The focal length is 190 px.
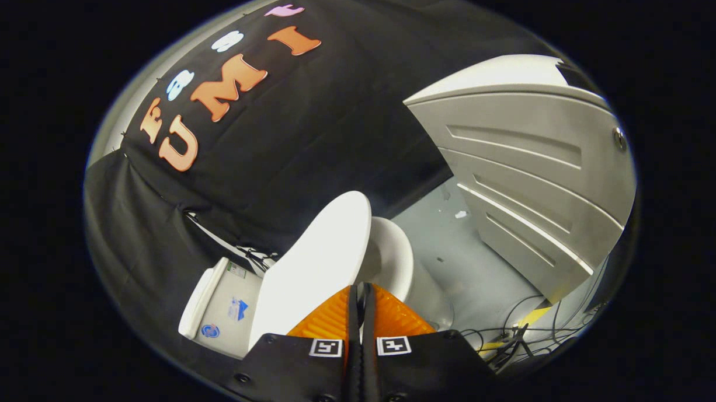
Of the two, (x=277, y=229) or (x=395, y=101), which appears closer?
(x=395, y=101)

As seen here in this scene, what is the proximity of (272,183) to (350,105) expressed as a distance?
2.110 feet

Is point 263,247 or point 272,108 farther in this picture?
point 263,247

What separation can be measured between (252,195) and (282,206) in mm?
208

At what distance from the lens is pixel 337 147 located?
3.164 ft

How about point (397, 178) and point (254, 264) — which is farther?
point (254, 264)

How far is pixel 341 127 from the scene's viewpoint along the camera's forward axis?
90.7cm

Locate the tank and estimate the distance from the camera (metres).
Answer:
[219, 311], 0.351 metres

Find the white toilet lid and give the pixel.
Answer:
[315, 268]

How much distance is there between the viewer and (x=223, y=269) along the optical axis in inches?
18.91

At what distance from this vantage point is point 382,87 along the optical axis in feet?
2.663

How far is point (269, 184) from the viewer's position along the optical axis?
3.343 ft

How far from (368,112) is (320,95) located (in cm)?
26.1

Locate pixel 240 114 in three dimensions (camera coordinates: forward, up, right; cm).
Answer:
(75.9, 52.9, -60.5)

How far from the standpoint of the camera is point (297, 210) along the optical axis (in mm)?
1156

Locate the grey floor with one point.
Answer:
(466, 268)

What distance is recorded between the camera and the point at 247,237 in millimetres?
1282

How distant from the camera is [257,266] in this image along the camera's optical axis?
1287 mm

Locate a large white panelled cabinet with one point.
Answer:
(524, 163)

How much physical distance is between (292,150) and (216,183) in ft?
1.841

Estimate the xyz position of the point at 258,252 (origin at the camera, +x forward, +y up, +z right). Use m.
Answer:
(1.355, -0.468, -0.813)
